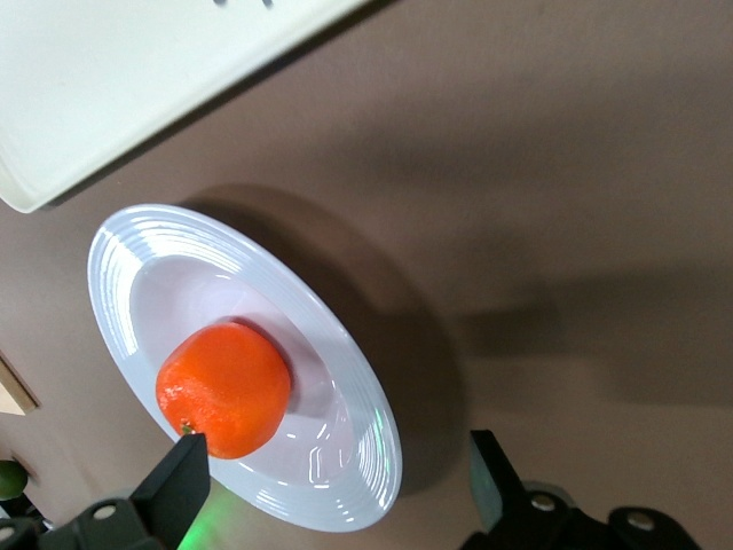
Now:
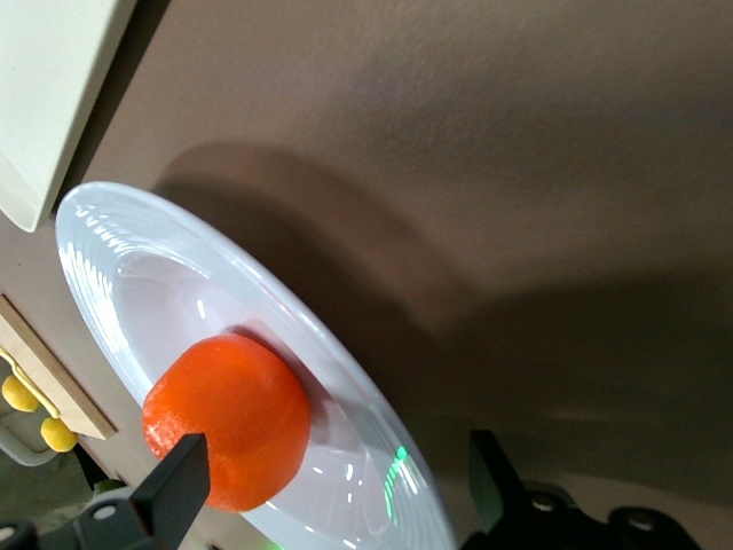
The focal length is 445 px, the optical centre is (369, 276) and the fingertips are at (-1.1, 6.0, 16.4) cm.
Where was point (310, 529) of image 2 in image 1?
[273, 480]
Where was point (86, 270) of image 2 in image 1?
[110, 277]
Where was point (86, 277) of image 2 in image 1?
[109, 283]
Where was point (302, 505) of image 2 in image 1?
[269, 462]
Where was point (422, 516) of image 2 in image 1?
[383, 459]
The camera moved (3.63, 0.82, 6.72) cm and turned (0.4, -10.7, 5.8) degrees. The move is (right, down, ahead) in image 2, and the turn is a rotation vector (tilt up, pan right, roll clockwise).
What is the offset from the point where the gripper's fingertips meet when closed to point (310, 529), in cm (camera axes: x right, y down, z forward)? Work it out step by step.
Match in image 1: (273, 480)
Lens distortion: small
Without the rotation = (273, 480) rotated by (-0.4, 10.7, -5.8) degrees = (378, 484)
Shift in x = 378 - 310 = 68 px
Pixels from centre = 378 - 369 = 9 px
Depth = (focal length * move right - pixels from centre * move ahead) / shift = (445 * 3.63 - 9 * 6.72) / 68 = (1615.35 - 60.48) / 68 = 1554.87 / 68 = 22.9 cm
Right of the camera: about -3.0 cm
Down from the camera: about 13.2 cm
Offset = (right, down, depth) - fingertips = (-3.0, 13.2, 22.9) - (-1.1, 6.0, 16.4) = (-1.9, 7.2, 6.5) cm
Would closing now pinch that exact spot? no
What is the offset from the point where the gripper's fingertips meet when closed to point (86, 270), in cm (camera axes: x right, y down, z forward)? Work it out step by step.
Match in image 1: (110, 277)
Lens distortion: small
Without the rotation = (110, 277) rotated by (-0.4, 10.7, -5.8) degrees = (213, 300)
Shift in x = 213 - 86 = 127 px
Pixels from centre = 213 - 369 = -156 px
Depth = (focal length * move right - pixels from centre * move ahead) / shift = (445 * 3.63 - (-156) * 6.72) / 127 = (1615.35 - (-1048.32)) / 127 = 2663.67 / 127 = 21.0 cm
Right of the camera = (x - centre x) * depth / focal length = (86 - 369) * 21.0 / 445 = -13.4 cm
Down from the camera = (y - centre y) * depth / focal length = (270 - 276) * 21.0 / 445 = -0.3 cm
Offset = (right, down, depth) - fingertips = (-13.4, -0.3, 21.0) - (-1.1, 6.0, 16.4) = (-12.3, -6.3, 4.6) cm
Would closing now pinch that exact spot? no
